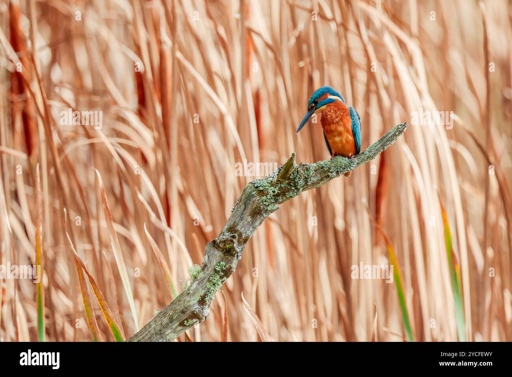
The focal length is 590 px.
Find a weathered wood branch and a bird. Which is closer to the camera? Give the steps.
Weathered wood branch: at (243, 230), depth ≈ 70.8 cm
Bird: at (335, 123), depth ≈ 91.6 cm
Depths: 70.8 < 91.6
Closer to the camera: weathered wood branch
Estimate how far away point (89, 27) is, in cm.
114.1
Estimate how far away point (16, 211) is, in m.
1.111
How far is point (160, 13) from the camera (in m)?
1.054
